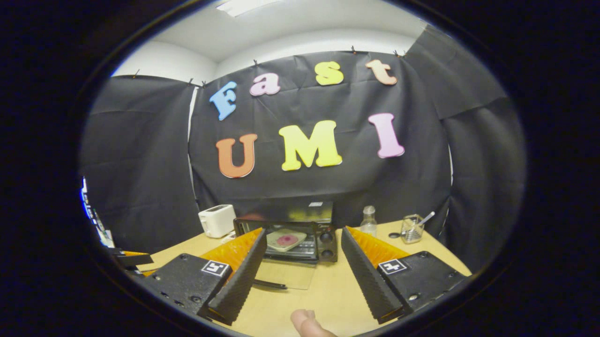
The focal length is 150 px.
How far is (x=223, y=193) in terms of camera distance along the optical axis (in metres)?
0.912

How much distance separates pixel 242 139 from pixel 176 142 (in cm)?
54.9

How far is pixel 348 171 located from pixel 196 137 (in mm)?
1106

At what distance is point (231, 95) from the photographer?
35.91 inches

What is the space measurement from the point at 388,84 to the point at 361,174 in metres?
0.749

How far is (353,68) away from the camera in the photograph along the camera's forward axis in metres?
0.794

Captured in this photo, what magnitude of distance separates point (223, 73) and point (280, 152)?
1162 millimetres

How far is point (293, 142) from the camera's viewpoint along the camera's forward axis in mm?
884

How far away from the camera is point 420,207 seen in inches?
27.76

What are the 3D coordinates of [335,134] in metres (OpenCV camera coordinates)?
(0.204, -0.245, 0.834)

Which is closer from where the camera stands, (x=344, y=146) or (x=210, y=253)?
(x=210, y=253)

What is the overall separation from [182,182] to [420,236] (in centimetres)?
138.7

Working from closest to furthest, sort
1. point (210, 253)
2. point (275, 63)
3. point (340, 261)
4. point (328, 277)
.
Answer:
point (210, 253) → point (328, 277) → point (340, 261) → point (275, 63)

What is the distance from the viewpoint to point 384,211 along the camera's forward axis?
30.05 inches

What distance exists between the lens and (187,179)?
2.841ft

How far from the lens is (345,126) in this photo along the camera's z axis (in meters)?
0.822

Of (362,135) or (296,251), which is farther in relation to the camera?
(362,135)

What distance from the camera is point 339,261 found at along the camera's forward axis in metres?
0.398

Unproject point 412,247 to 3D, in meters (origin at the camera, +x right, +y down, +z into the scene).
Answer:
(0.403, 0.310, 0.365)

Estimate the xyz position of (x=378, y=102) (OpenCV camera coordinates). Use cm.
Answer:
(49.2, -49.6, 77.2)

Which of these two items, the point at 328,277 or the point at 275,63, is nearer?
the point at 328,277

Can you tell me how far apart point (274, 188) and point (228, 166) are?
36.0 centimetres

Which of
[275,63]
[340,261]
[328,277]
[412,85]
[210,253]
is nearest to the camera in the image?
[210,253]
